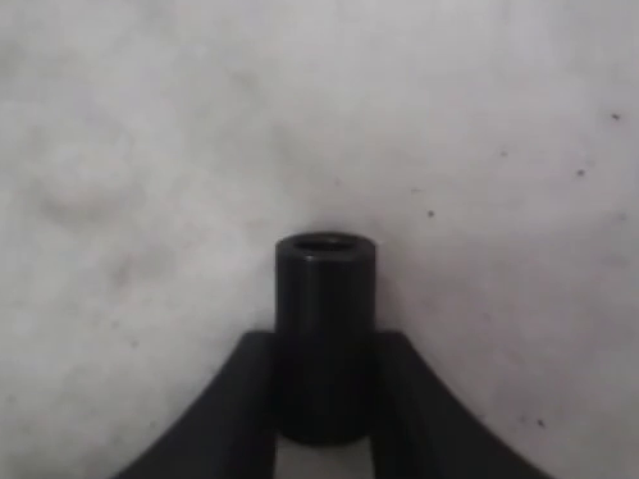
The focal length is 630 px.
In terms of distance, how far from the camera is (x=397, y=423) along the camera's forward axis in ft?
0.30

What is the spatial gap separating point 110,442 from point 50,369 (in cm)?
1.8

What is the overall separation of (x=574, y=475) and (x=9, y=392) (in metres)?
0.11

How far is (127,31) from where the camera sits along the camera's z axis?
0.357ft

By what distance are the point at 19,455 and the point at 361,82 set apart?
0.319 feet

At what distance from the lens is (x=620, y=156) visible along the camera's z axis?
4.48 inches

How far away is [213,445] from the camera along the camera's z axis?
3.14 inches

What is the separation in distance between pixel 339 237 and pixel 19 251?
0.194ft

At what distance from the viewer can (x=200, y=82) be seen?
0.11 metres

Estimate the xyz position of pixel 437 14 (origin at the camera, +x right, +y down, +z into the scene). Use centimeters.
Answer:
(2.1, -3.9, 10.8)

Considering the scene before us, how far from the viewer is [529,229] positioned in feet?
0.38

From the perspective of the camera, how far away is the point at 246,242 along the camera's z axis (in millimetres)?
117

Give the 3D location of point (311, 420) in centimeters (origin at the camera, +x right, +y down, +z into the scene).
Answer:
(-0.1, 3.1, 11.0)

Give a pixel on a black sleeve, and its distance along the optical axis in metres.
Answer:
[324,309], 0.106 metres

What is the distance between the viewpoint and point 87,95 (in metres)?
0.11
